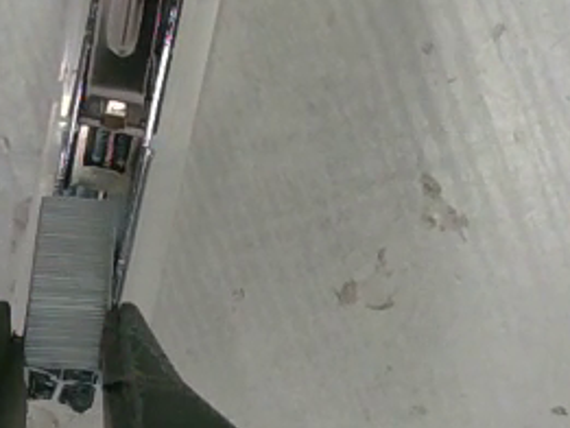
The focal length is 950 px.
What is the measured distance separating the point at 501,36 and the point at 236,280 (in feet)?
0.241

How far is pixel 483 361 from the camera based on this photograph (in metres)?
0.214

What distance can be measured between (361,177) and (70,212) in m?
0.073

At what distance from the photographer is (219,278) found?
20.6 cm

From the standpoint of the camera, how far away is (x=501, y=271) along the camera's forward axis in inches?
8.33

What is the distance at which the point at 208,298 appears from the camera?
20.7 centimetres

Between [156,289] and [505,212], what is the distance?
0.245ft

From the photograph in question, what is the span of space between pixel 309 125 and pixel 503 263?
0.164 ft

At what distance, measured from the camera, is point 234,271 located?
0.677 ft

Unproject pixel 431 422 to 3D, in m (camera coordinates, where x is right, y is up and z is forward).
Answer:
(0.030, -0.045, 0.216)

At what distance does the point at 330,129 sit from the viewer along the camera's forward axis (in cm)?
20.3

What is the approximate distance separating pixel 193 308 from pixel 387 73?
0.064 meters

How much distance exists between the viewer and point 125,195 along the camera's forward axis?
163 mm

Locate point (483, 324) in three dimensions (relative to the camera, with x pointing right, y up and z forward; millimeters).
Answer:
(41, -23, 213)

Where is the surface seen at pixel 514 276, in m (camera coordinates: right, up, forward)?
(0.047, -0.013, 0.212)

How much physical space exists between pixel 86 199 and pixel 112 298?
17 mm

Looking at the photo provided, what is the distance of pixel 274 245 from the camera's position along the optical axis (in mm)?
206

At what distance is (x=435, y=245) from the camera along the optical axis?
0.687 feet
